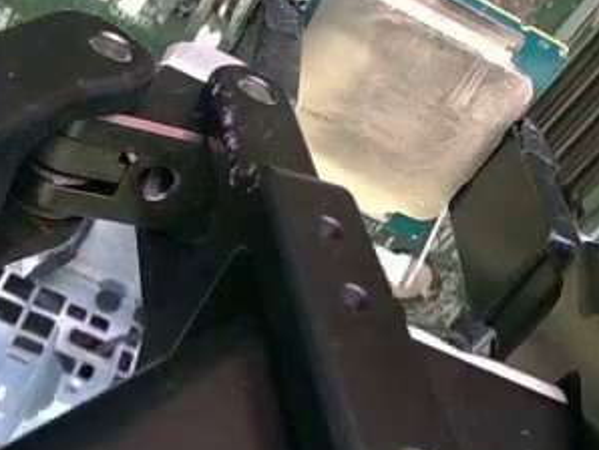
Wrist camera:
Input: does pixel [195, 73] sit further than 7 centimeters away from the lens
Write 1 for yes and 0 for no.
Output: 1
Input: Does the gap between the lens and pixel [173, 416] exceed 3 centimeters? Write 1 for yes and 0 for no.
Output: 1
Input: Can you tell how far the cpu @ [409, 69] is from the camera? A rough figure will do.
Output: 14 centimeters
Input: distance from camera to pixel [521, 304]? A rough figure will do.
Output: 12 centimeters
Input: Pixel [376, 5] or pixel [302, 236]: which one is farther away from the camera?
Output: pixel [376, 5]
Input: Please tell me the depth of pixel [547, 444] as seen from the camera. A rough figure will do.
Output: 9 centimeters
